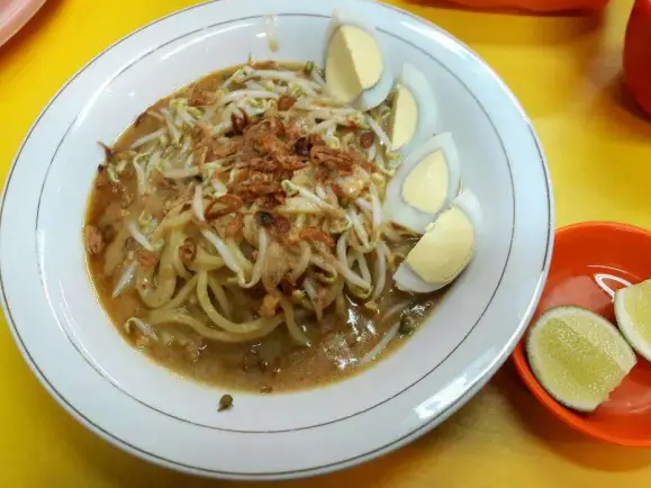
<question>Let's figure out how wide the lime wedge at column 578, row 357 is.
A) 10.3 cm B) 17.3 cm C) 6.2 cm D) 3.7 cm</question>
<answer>D</answer>
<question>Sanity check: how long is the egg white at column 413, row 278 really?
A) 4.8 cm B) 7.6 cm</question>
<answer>A</answer>
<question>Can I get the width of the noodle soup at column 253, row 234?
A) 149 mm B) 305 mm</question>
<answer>A</answer>
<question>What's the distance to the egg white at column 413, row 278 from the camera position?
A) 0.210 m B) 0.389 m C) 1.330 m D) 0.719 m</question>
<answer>B</answer>
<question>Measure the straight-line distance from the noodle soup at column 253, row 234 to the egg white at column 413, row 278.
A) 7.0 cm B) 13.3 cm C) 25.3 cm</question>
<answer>A</answer>
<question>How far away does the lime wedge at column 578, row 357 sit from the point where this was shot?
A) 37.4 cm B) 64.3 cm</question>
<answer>A</answer>
